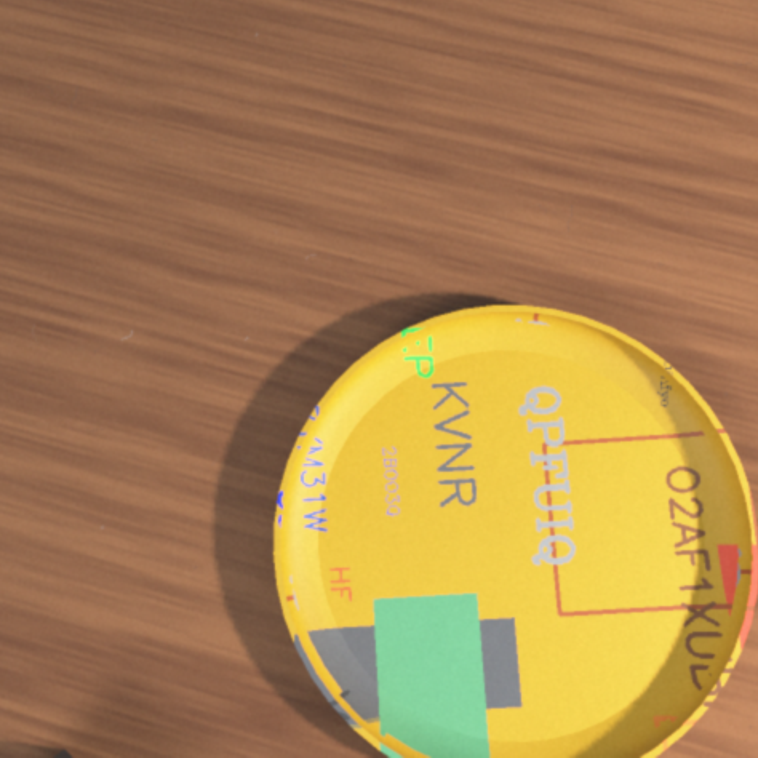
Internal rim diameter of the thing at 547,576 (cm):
15
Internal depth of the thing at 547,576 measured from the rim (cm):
1
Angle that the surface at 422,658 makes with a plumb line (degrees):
90
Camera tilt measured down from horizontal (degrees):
81
